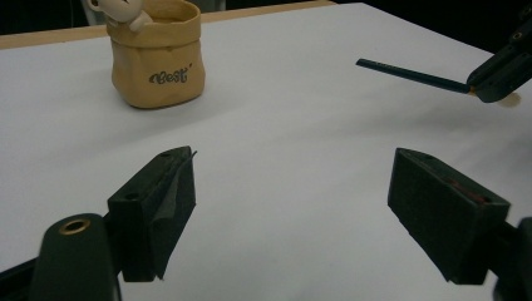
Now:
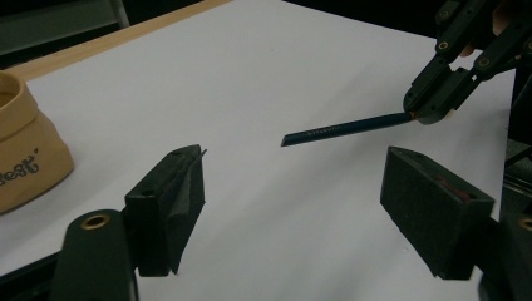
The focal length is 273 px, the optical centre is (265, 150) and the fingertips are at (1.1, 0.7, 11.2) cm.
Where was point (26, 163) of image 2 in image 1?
[182, 72]
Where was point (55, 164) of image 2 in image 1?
[195, 83]
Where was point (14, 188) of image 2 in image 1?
[167, 89]
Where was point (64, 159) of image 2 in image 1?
[200, 83]
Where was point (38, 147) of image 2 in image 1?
[192, 62]
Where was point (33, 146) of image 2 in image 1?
[190, 60]
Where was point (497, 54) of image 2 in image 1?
out of view
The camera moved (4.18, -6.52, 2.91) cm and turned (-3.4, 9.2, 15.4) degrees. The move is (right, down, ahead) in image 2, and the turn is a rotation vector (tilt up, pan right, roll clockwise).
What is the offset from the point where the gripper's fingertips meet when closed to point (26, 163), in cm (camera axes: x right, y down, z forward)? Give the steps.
In image 1: (182, 72)
Lens distortion: small
Without the rotation = (182, 72) rotated by (3.4, -9.2, -15.4) degrees = (107, 81)
Parallax in y = 81 − 163 = -82 px
Pixels from centre = 81 − 150 = -69 px
Depth = (focal length × move down − pixels from centre × move ahead) / parallax = (273 × (-6.52) − (-69) × 2.91) / (-82) = (-1779.96 − (-200.79)) / (-82) = -1579.17 / (-82) = 19.3 cm
Right of the camera ≈ -17.1 cm
Down from the camera ≈ 1.0 cm
Offset = (right, down, depth) − fingertips = (-17.1, 1.0, 19.3) − (1.1, 0.7, 11.2) = (-18.2, 0.3, 8.1) cm
Between the fingers? no
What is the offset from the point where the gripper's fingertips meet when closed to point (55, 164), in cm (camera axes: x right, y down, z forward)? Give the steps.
In image 1: (195, 83)
Lens distortion: small
Without the rotation = (195, 83) rotated by (3.4, -9.2, -15.4) degrees = (126, 90)
Parallax in y = 90 − 164 = -74 px
Pixels from centre = 90 − 150 = -60 px
Depth = (focal length × move down − pixels from centre × move ahead) / parallax = (273 × (-6.52) − (-60) × 2.91) / (-74) = (-1779.96 − (-174.6)) / (-74) = -1605.36 / (-74) = 21.7 cm
Right of the camera ≈ -16.9 cm
Down from the camera ≈ 1.2 cm
Offset = (right, down, depth) − fingertips = (-16.9, 1.2, 21.7) − (1.1, 0.7, 11.2) = (-18.0, 0.5, 10.5) cm
Between the fingers? no
